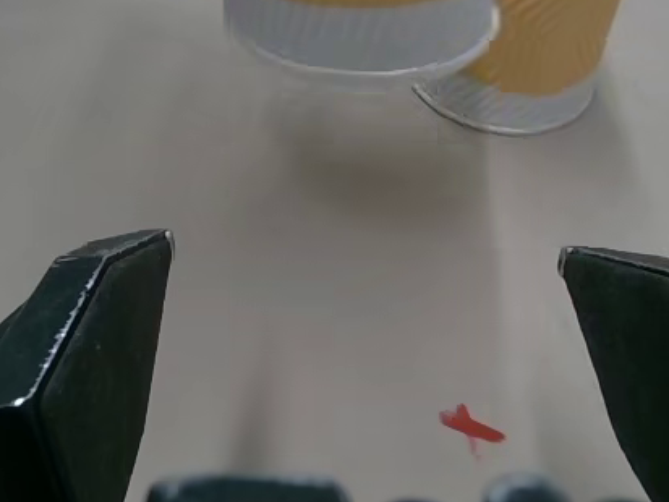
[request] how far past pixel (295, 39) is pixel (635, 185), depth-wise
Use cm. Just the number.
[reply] 6.0
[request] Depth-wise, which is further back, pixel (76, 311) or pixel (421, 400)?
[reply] pixel (421, 400)
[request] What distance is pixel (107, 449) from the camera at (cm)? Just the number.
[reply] 7.2
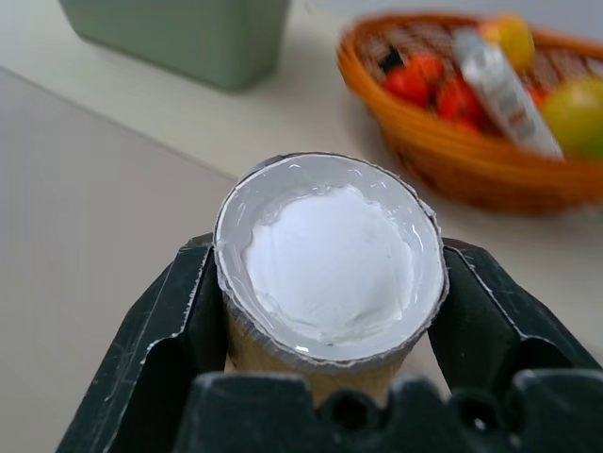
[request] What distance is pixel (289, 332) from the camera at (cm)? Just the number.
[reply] 6.6
